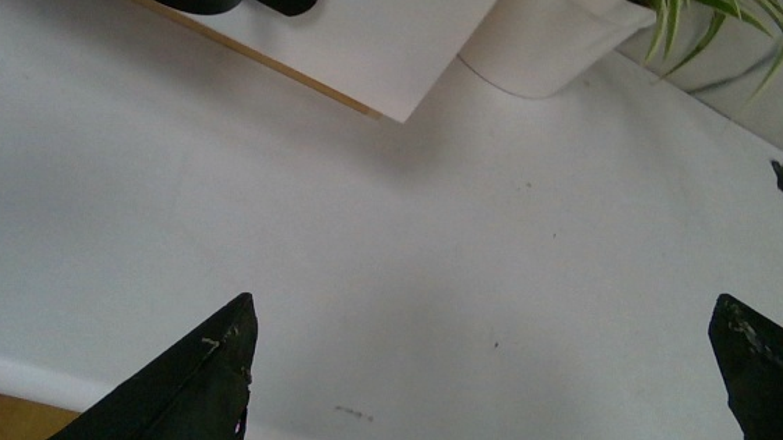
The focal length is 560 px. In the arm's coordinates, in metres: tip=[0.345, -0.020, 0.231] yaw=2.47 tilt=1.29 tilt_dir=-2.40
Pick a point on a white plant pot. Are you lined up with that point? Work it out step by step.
White plant pot: pixel (553, 17)
Where the gripper would land if lowered straight down: below the picture
Error right in the picture ≈ 0.136 m
Error up in the picture ≈ 0.315 m
Picture right, in the arm's axes = (cos(yaw), sin(yaw)) = (cos(2.47), sin(2.47)) = (-0.783, 0.622)
Picture up, in the arm's axes = (-sin(yaw), cos(yaw)) = (-0.622, -0.783)
Move = error right × picture right + error up × picture up = 0.136 × (-0.783, 0.622) + 0.315 × (-0.622, -0.783) = (-0.302, -0.162) m
Goal = tip + move = (0.345, -0.020) + (-0.302, -0.162) = (0.043, -0.182) m
Length of the move = √((-0.302)² + (-0.162)²) = 0.343 m
Lined up (within 0.02 m)? 0.343 ≥ 0.02, so no
